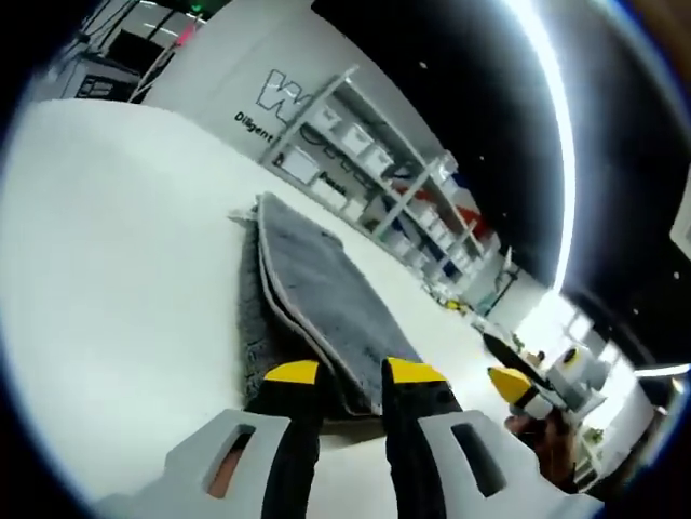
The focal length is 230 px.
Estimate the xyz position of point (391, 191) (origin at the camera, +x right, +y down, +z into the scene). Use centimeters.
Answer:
(46.5, -72.9, 242.7)

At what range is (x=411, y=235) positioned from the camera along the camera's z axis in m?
3.664

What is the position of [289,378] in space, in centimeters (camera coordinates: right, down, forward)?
(-2.5, 5.0, 8.4)

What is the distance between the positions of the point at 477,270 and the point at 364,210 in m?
3.339

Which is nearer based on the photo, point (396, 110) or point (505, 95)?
point (505, 95)

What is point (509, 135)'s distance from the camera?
2.051 m

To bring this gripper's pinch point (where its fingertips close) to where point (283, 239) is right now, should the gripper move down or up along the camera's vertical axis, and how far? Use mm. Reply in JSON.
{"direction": "up", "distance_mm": 71}

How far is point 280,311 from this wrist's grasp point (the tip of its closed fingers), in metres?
0.043

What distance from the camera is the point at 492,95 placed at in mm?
1695

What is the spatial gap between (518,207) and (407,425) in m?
4.358

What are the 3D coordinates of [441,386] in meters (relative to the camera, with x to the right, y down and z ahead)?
(0.038, 0.053, 0.078)

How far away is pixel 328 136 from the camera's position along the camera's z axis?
188.9 cm

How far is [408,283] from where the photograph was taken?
3.002 feet

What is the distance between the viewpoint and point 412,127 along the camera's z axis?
8.931ft

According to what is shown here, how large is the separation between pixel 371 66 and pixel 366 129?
34.50 inches

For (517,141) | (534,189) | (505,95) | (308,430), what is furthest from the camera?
(534,189)

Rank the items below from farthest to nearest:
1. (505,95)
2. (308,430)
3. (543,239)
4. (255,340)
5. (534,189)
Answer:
1. (543,239)
2. (534,189)
3. (505,95)
4. (255,340)
5. (308,430)

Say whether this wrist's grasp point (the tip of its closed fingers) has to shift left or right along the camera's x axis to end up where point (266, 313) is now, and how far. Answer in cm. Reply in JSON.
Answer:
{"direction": "left", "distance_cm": 5.0}

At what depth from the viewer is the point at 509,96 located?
1537 millimetres

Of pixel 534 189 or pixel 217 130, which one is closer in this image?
pixel 217 130

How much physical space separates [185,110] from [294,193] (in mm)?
2045

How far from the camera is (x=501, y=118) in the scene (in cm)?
190.7

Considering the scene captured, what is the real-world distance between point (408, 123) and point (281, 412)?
10.919 ft

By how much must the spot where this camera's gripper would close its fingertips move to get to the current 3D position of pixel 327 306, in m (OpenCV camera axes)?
(-0.015, -0.012, 0.058)

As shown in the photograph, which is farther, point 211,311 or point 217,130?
point 217,130

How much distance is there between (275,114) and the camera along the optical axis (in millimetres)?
2027

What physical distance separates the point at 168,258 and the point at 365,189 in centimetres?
296.8
